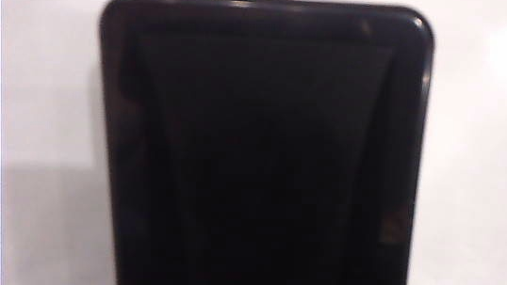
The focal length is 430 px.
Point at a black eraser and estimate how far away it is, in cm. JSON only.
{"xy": [264, 200], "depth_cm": 7.0}
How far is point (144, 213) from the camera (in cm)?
6.8
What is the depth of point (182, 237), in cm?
7.0
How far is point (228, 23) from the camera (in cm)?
6.3
